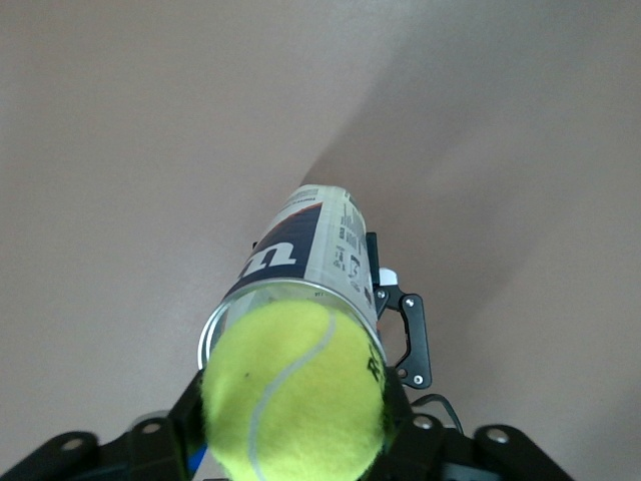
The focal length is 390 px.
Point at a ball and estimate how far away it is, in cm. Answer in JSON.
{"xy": [294, 383], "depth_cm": 11.8}
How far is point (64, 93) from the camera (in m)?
0.327
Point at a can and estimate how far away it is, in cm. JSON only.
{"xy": [310, 255], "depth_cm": 17.2}
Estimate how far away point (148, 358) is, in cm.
40.6
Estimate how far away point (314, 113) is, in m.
0.327
